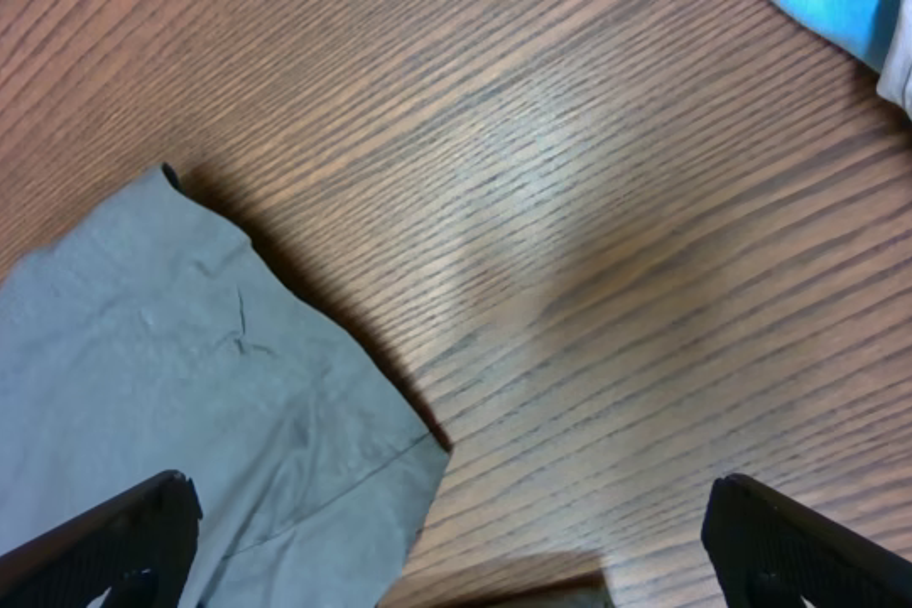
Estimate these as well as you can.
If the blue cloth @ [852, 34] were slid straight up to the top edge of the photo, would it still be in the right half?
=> yes
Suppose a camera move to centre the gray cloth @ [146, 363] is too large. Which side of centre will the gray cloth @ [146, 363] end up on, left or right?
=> right
